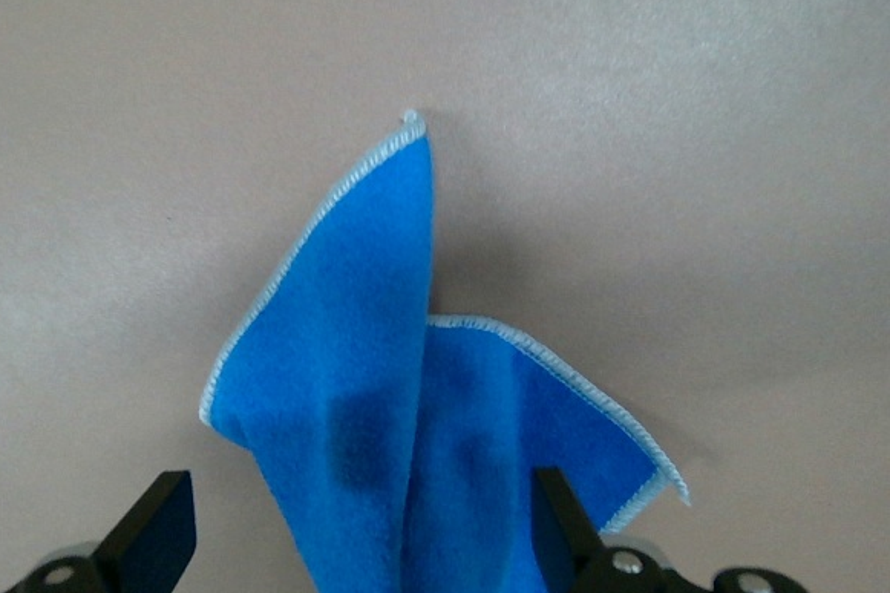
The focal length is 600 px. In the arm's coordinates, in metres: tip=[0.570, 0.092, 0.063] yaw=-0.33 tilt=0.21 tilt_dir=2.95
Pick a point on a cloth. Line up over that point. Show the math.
Cloth: pixel (397, 428)
Going straight down, the gripper lands at: (370, 467)
Offset right in the image ≈ 0.007 m
Offset up in the image ≈ 0.009 m
Image right, in the arm's axes = (cos(yaw), sin(yaw)) = (cos(-0.33), sin(-0.33)) = (0.946, -0.324)
Image up, in the arm's axes = (-sin(yaw), cos(yaw)) = (0.324, 0.946)
Move = offset right × image right + offset up × image up = 0.007 × (0.946, -0.324) + 0.009 × (0.324, 0.946) = (0.010, 0.006) m
New position = tip + move = (0.570, 0.092) + (0.010, 0.006) = (0.580, 0.098) m
Distance to move = √(0.010² + 0.006²) = 0.012 m
Lined up before the move (within 0.02 m)? 0.012 < 0.02, so yes
